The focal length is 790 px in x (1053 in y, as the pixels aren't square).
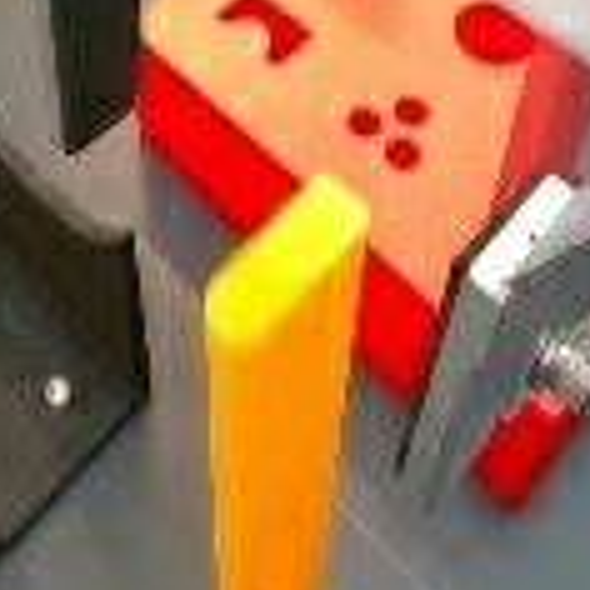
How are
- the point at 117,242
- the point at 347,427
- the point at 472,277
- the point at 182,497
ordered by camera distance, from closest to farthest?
the point at 472,277
the point at 117,242
the point at 182,497
the point at 347,427

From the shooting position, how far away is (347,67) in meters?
0.354

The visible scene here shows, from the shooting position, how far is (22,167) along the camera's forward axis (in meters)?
0.306

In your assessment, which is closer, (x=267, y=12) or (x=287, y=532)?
(x=287, y=532)

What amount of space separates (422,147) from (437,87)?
0.029 m

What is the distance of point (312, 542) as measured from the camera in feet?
0.790

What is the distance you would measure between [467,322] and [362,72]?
10.15 inches

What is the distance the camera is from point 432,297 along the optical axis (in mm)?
293

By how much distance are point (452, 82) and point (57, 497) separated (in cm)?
21.1

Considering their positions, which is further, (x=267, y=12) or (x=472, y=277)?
(x=267, y=12)

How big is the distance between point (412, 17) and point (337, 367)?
8.48 inches

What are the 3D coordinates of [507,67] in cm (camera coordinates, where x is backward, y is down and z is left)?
(-35.9, -7.2, -9.0)

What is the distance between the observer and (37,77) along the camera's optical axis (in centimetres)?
42.2

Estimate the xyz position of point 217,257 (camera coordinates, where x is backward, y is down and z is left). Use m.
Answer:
(-0.364, -0.013, 0.036)

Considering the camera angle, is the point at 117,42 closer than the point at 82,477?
Yes

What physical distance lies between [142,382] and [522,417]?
14.5cm

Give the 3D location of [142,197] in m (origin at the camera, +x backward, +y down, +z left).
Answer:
(-0.380, -0.035, 0.074)

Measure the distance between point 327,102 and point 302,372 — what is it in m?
0.183

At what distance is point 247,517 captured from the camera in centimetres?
19.4

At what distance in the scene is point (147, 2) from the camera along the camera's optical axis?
1.500 feet

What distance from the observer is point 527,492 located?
1.011 ft

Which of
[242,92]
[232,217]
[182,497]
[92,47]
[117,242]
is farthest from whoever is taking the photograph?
[232,217]

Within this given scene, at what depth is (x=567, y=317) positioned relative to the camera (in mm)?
108
